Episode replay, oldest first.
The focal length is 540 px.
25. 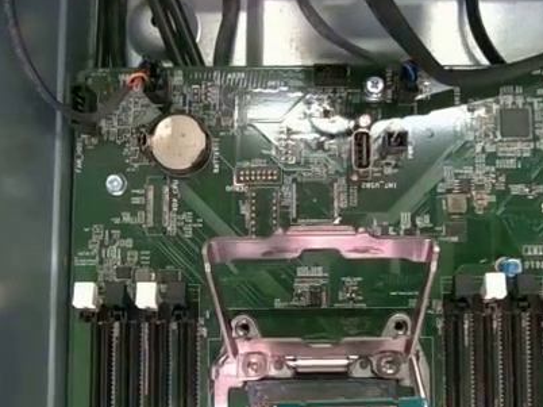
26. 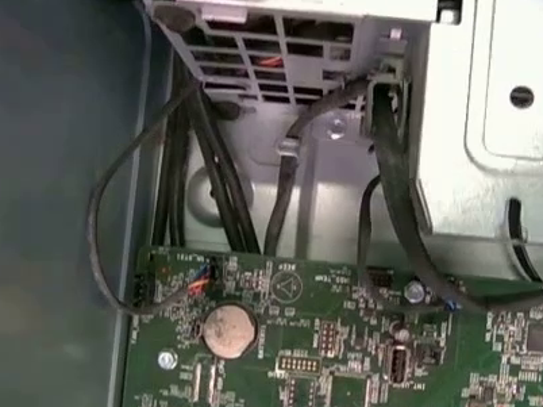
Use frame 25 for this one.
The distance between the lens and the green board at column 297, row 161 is 19.7 cm.
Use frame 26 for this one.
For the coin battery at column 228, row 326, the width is 2.2 cm.
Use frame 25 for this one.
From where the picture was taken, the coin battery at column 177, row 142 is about 19.1 cm away.
